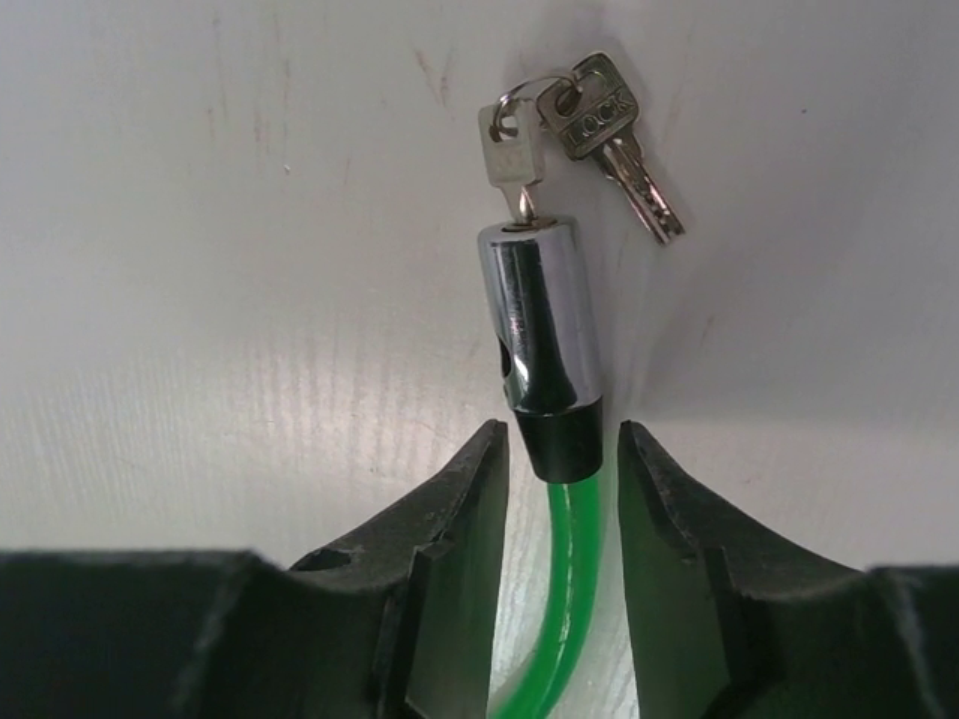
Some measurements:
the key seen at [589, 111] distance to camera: 12.9 centimetres
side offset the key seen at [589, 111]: Right by 0.6 centimetres
